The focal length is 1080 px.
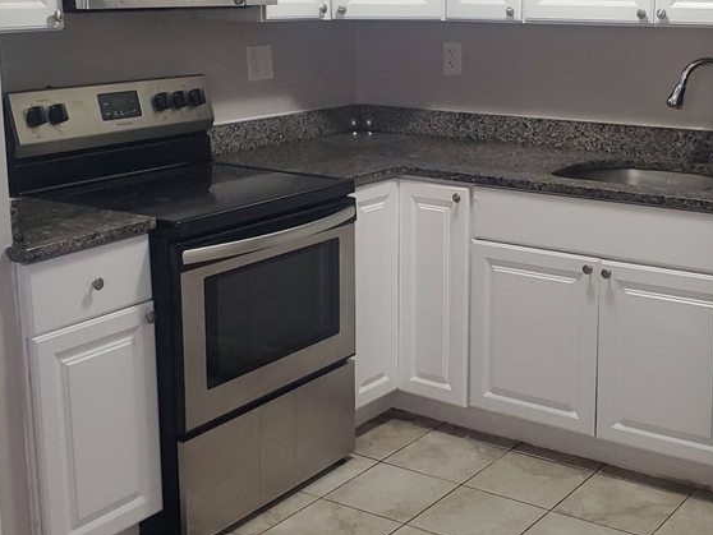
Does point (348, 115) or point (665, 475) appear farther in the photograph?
point (348, 115)

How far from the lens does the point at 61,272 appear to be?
2.45 m

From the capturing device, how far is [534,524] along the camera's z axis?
295cm

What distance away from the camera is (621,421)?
3.13 m

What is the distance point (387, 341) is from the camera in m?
3.47

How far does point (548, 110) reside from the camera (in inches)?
145

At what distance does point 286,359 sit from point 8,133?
928 millimetres

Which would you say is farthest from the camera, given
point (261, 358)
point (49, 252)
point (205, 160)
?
point (205, 160)

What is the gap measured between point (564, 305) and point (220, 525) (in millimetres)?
1148

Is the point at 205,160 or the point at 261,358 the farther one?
the point at 205,160

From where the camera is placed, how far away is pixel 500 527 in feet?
9.64

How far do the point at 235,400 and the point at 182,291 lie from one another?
1.19 ft

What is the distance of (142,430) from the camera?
106 inches

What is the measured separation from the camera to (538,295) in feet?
10.6

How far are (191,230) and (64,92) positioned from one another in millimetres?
655

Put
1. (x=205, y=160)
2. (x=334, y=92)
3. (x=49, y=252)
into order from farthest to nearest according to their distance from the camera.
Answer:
(x=334, y=92), (x=205, y=160), (x=49, y=252)

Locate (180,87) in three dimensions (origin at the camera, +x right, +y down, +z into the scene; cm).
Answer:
(-53, -55, 332)

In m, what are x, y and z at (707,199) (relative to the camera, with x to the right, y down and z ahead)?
(0.94, -0.18, 2.81)

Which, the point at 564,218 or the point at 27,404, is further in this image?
the point at 564,218

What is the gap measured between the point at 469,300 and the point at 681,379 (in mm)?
714

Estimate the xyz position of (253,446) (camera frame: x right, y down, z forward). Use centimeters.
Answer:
(-27, 47, 294)

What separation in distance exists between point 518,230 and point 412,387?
69 centimetres

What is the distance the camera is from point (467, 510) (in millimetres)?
3038
